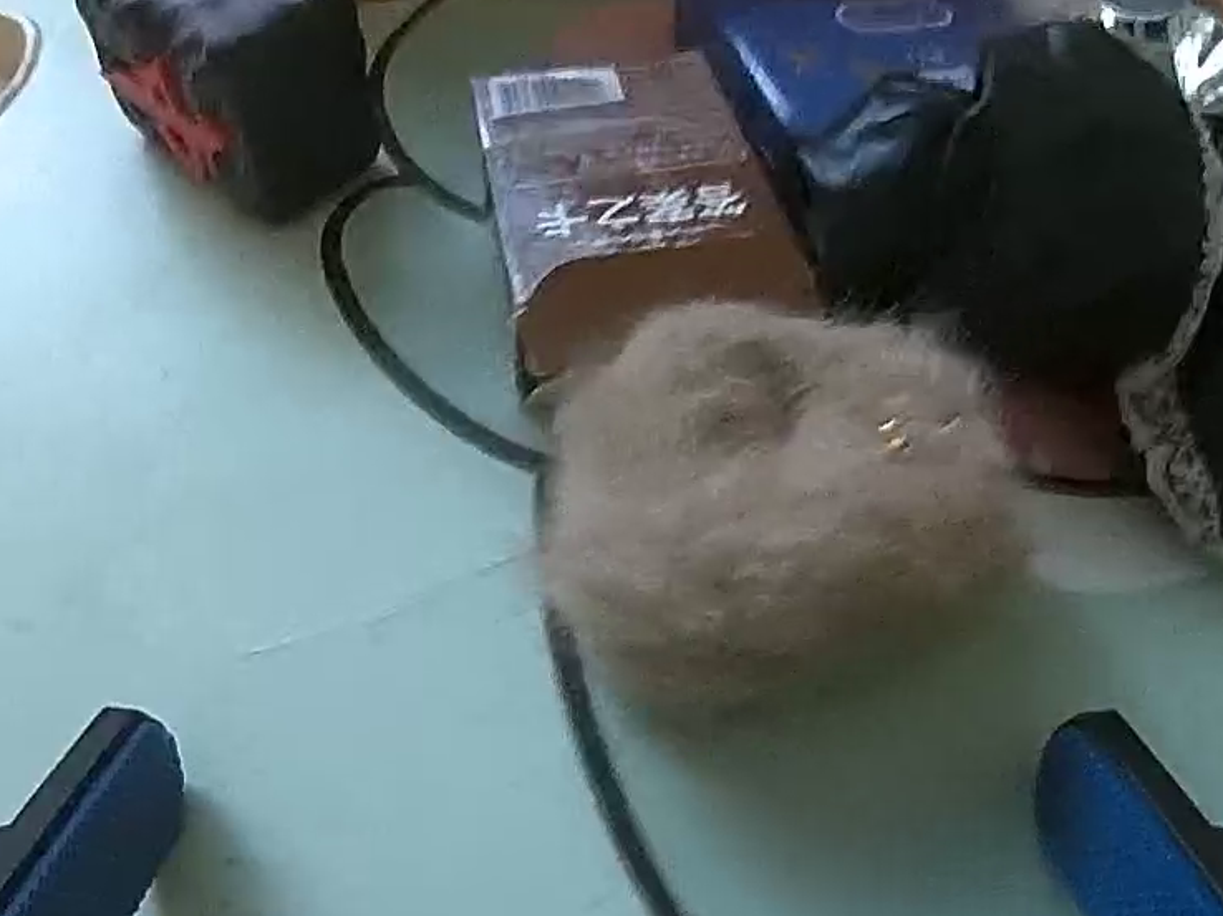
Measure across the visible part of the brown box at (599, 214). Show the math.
Real span ≈ 3.7 cm
Opposite edges: (498, 233), (767, 185)
Span in the image = √((767 − 498)² + (233 − 185)²) = 273 px
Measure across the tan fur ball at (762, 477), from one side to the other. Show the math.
Real span ≈ 4.3 cm
Opposite edges: (693, 303), (836, 661)
Span in the image = √((836 − 693)² + (661 − 303)²) = 386 px
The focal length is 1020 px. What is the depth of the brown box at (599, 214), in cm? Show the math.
Distance from the camera = focal length × real span ÷ span in the image = 1020 × 3.7 ÷ 273 = 13.8 cm
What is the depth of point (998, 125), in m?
0.115
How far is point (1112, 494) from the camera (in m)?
0.133
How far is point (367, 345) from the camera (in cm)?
14.9
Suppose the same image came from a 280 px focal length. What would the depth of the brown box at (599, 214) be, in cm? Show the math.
Distance from the camera = focal length × real span ÷ span in the image = 280 × 3.7 ÷ 273 = 3.8 cm
